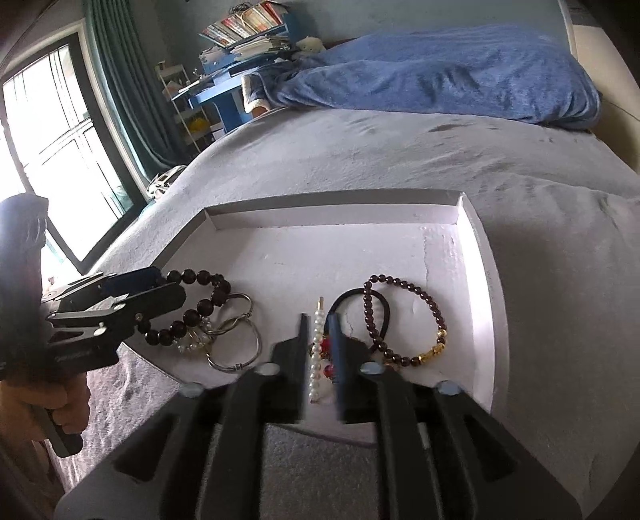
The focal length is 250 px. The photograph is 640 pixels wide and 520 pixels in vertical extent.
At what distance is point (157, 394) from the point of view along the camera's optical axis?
14.8 cm

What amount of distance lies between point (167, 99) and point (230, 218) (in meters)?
2.08

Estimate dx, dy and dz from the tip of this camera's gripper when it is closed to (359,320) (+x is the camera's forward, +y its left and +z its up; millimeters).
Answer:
(32, -28, -2)

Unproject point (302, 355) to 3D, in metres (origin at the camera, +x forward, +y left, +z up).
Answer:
(0.089, 0.006, -0.035)

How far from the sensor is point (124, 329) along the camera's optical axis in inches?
4.49

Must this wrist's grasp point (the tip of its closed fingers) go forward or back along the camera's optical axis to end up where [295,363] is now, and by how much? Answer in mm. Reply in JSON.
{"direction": "back", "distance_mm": 45}

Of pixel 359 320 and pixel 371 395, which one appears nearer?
pixel 371 395

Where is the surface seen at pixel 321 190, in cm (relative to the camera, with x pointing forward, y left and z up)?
(31.9, -0.6, 9.7)

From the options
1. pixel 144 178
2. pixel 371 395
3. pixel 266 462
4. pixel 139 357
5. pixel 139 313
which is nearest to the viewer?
pixel 371 395

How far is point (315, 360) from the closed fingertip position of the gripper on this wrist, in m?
0.03

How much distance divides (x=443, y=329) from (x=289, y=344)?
0.10 m

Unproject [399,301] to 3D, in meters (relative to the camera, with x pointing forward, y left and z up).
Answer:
(0.163, -0.057, -0.027)

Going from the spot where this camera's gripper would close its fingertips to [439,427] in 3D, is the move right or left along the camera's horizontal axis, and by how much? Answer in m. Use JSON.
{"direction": "right", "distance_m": 0.035}

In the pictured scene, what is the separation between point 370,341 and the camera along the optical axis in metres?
0.15

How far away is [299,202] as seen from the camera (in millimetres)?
240

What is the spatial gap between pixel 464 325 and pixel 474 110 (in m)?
0.76

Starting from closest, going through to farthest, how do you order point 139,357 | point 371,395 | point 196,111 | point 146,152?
1. point 371,395
2. point 139,357
3. point 146,152
4. point 196,111

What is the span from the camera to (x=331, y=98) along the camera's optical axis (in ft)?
2.45

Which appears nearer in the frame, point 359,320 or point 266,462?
point 266,462

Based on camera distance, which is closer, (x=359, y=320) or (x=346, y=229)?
(x=359, y=320)

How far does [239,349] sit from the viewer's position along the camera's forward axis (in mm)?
167

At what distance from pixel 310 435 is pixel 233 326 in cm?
10.4

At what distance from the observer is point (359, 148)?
1.310ft

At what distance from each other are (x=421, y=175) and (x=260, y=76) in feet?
2.87

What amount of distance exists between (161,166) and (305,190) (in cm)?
181.6

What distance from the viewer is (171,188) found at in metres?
0.51

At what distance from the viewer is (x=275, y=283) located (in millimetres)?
207
